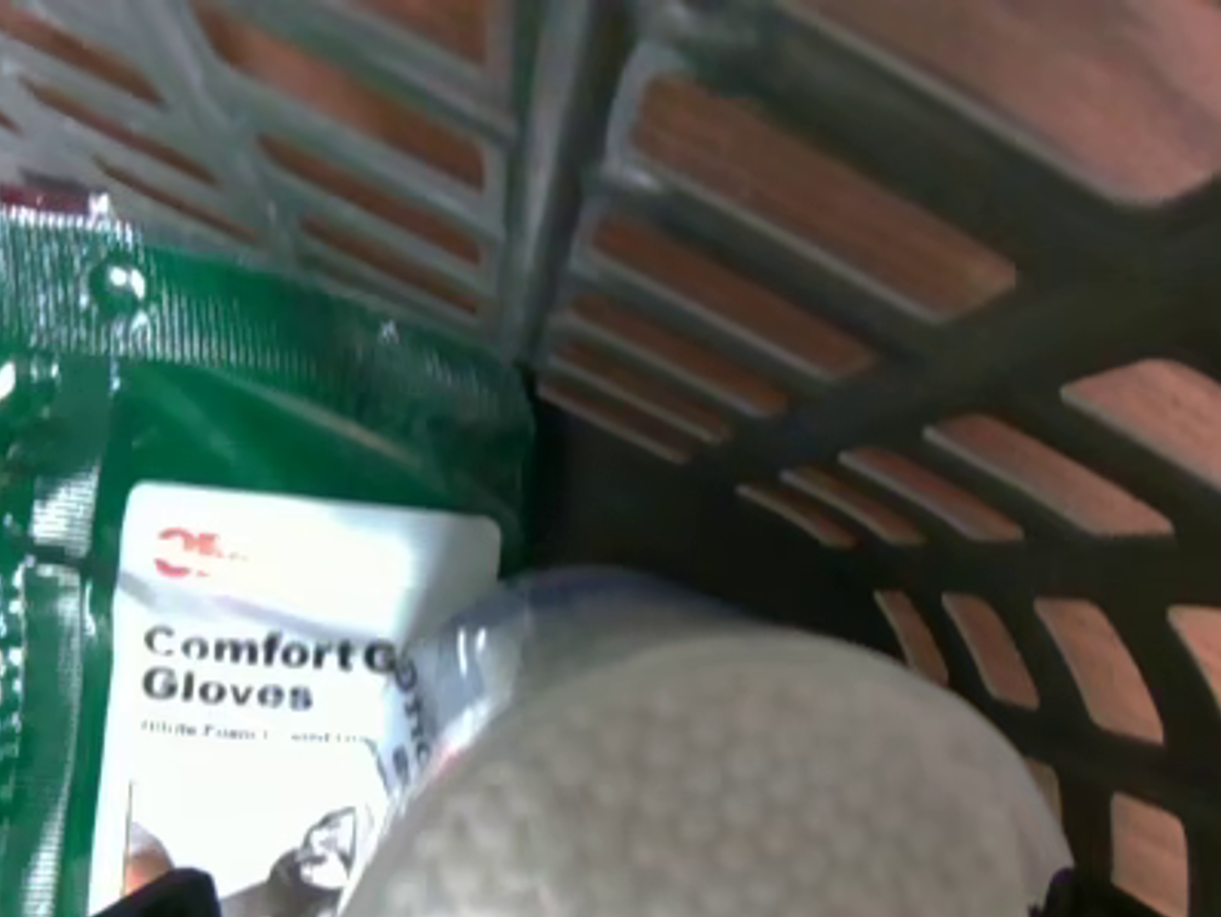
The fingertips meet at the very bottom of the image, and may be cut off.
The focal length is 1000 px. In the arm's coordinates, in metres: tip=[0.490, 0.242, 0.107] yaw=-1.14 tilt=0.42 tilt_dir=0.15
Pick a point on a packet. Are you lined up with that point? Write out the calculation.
Packet: at (81, 455)
Where the gripper would land: (618, 899)
Offset right in the picture ≈ -0.078 m
Offset up in the picture ≈ 0.045 m
Picture right, in the arm's axes = (cos(yaw), sin(yaw)) = (cos(-1.14), sin(-1.14)) = (0.418, -0.909)
Picture up, in the arm's axes = (-sin(yaw), cos(yaw)) = (0.909, 0.418)
Move = offset right * picture right + offset up * picture up = -0.078 * (0.418, -0.909) + 0.045 * (0.909, 0.418) = (0.008, 0.090) m
Goal = tip + move = (0.490, 0.242) + (0.008, 0.090) = (0.498, 0.332) m
Length of the move = sqrt(0.008^2 + 0.090^2) = 0.090 m
Lined up (within 0.02 m)? 0.090 >= 0.02, so no
